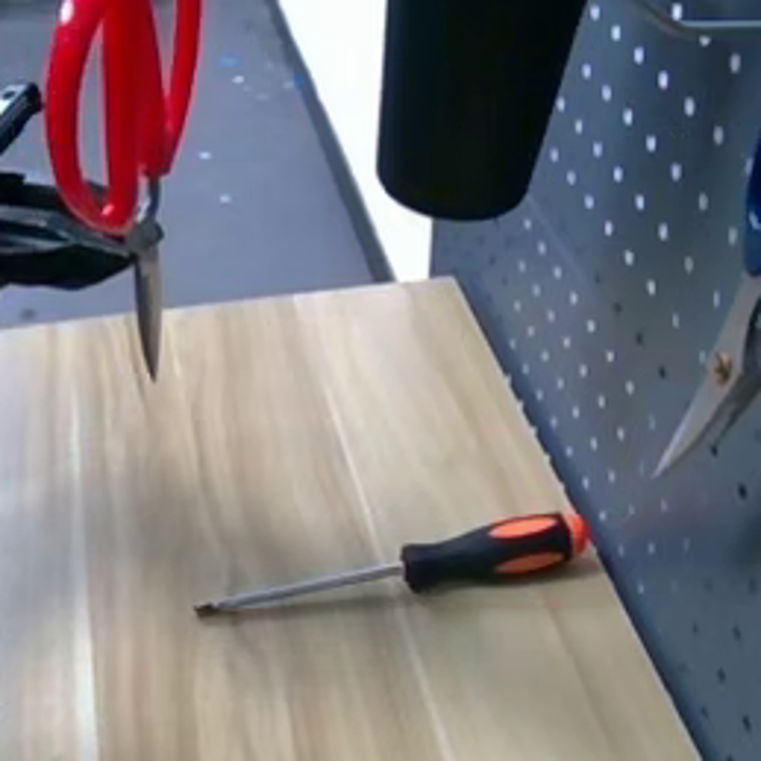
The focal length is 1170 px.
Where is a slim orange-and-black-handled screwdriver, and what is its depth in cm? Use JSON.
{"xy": [515, 547], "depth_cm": 51.8}
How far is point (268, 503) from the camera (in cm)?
56.3
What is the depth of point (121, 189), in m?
0.36
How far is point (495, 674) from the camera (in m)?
0.48
